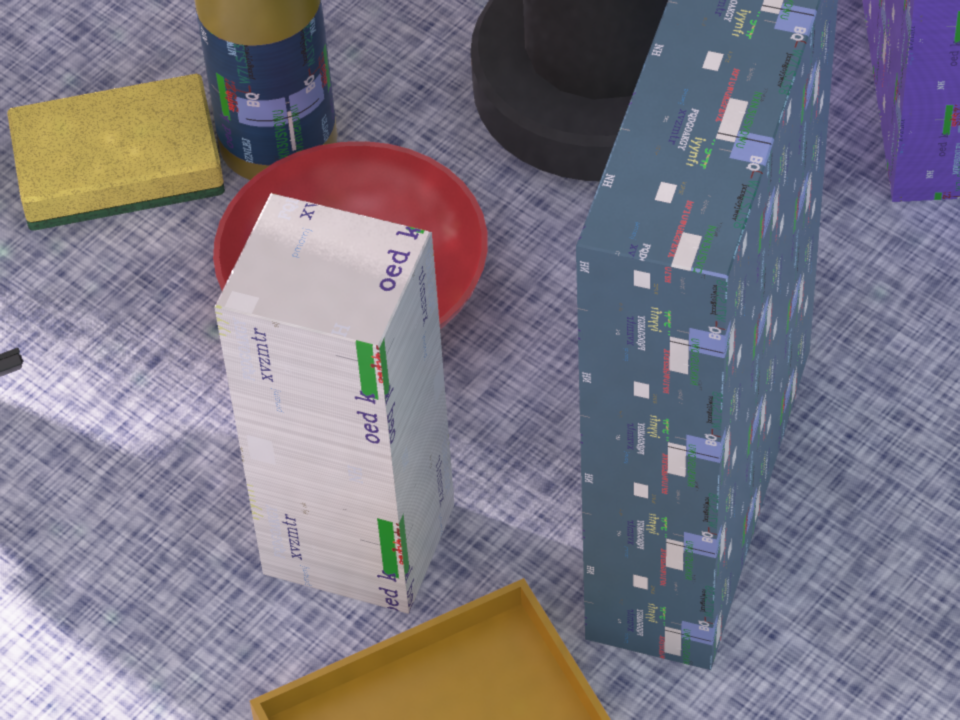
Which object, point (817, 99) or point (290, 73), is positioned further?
point (290, 73)

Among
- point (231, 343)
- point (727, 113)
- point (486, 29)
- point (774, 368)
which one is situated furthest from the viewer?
point (486, 29)

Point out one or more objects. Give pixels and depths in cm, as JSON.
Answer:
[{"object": "sponge", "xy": [115, 152], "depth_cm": 151.9}]

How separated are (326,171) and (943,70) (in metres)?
0.315

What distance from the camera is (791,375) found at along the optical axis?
4.595 ft

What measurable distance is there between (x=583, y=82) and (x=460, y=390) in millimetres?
178

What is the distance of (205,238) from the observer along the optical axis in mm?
1514

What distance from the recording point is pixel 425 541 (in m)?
1.369

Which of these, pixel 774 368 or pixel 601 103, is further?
pixel 601 103

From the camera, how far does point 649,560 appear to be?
129.0 centimetres

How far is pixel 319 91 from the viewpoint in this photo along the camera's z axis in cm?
150.0

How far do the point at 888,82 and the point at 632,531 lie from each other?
342 mm

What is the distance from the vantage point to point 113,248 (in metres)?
1.513

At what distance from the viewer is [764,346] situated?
4.183 ft

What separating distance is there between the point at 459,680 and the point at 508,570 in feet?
0.213

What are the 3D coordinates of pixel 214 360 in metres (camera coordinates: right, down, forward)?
(-0.132, 0.000, 1.467)

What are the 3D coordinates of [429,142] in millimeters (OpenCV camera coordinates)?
(-26, -114, 1547)

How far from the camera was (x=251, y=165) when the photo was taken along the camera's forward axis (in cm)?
152.6
